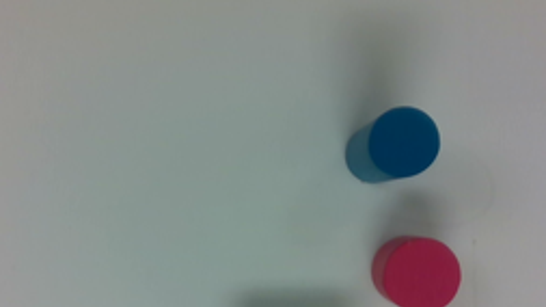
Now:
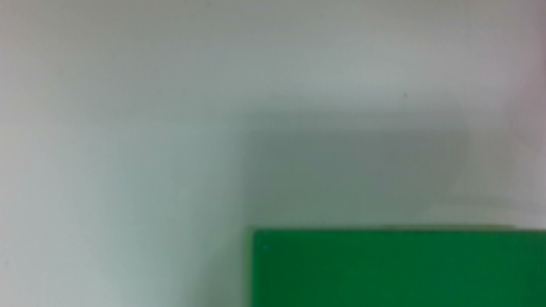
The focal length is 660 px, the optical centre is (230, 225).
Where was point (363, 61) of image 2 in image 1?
[285, 266]
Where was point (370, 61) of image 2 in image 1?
[288, 266]
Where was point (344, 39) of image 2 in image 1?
[276, 257]
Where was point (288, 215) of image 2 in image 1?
out of view
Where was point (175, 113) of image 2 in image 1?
[200, 291]
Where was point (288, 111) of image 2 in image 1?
[251, 289]
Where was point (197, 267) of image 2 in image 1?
out of view
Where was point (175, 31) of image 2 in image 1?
[199, 255]
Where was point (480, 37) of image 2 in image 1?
[338, 255]
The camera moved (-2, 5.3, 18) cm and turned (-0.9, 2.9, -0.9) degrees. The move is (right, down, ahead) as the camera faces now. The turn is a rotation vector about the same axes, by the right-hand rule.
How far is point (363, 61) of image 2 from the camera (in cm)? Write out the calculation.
Match in image 1: (285, 266)
Lens distortion: small
With the camera's turn undone = (285, 266) rotated by (0.9, -2.9, 0.9) degrees = (251, 256)
Disparity in y = 256 - 61 = 195 px
Pixels from centre = 256 - 225 = 31 px
Depth = (focal length * move down - pixels from centre * move ahead) / disparity = (660 * 5.3 - 31 * 18) / 195 = (3498 - 558) / 195 = 2940 / 195 = 15.1 cm
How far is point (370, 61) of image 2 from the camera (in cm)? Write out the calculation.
Match in image 1: (288, 266)
Lens distortion: small
With the camera's turn undone = (288, 266) rotated by (0.9, -2.9, 0.9) degrees = (254, 256)
Disparity in y = 256 - 61 = 195 px
Pixels from centre = 256 - 225 = 31 px
Depth = (focal length * move down - pixels from centre * move ahead) / disparity = (660 * 5.3 - 31 * 18) / 195 = (3498 - 558) / 195 = 2940 / 195 = 15.1 cm
